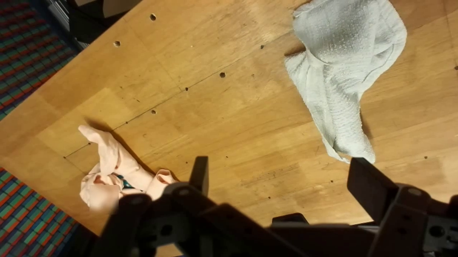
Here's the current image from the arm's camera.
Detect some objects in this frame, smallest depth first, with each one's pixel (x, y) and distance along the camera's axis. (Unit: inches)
light gray cloth: [349, 44]; 13.4 in
pink cloth: [115, 159]; 21.1 in

